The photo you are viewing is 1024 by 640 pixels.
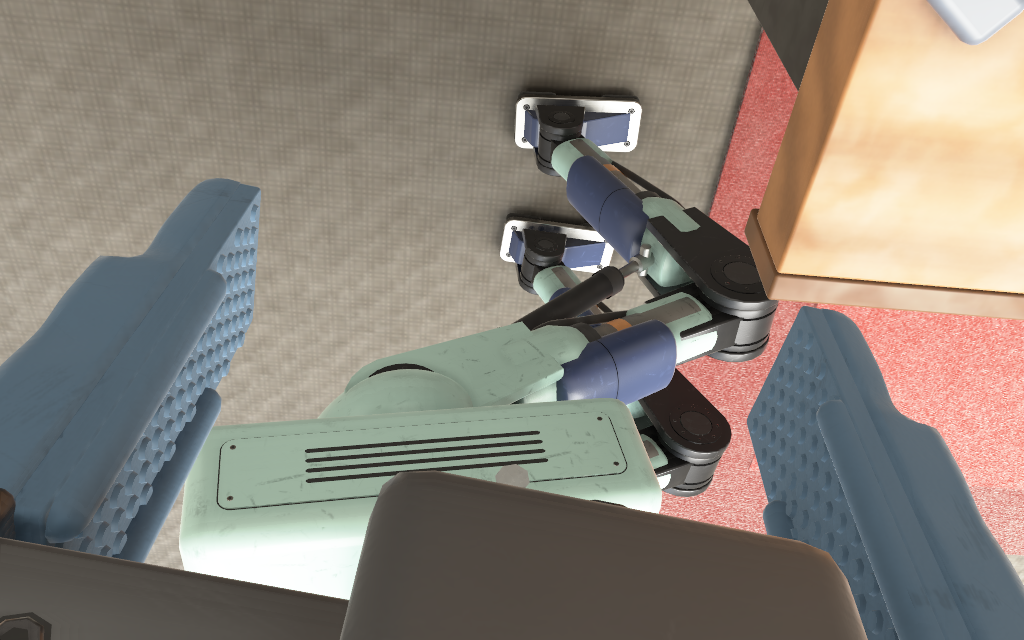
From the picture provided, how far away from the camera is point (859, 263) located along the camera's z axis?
38.0 centimetres

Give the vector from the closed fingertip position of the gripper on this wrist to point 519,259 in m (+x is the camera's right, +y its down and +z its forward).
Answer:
(0.009, -0.084, 1.074)

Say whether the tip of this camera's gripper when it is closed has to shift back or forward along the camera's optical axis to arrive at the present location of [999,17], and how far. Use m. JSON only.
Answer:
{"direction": "forward", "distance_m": 0.140}

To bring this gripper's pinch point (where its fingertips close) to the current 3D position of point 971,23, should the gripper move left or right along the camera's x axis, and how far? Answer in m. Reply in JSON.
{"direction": "right", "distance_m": 0.156}

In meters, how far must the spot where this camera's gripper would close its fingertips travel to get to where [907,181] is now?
0.257

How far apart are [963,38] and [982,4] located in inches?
0.52

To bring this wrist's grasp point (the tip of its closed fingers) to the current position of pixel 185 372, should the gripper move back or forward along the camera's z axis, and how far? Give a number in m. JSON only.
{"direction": "back", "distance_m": 0.037}

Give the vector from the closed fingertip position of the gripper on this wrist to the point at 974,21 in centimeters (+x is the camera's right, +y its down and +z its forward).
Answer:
(15.7, -10.1, 14.1)

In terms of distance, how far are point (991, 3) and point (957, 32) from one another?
13mm

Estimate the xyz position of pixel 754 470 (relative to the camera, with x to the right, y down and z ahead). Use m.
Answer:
(0.435, 0.270, 1.569)

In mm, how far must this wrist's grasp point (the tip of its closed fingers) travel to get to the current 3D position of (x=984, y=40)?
240

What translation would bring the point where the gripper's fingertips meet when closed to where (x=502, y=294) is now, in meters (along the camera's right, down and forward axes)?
(-0.016, -0.037, 1.178)

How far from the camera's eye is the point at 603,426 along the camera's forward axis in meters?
0.592

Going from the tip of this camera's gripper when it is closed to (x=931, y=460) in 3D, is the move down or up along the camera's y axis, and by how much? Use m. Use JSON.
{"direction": "down", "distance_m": 0.021}

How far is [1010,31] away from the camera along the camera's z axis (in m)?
0.314

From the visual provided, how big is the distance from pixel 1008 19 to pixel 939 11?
24mm

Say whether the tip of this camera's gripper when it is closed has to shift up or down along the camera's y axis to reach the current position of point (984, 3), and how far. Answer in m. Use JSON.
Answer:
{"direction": "up", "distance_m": 0.105}

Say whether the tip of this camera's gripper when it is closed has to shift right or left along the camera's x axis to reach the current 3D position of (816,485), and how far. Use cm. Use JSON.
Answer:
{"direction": "right", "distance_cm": 4.5}

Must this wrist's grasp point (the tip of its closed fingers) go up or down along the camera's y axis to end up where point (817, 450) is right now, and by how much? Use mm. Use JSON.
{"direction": "down", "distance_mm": 22}

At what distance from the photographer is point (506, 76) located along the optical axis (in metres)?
1.109
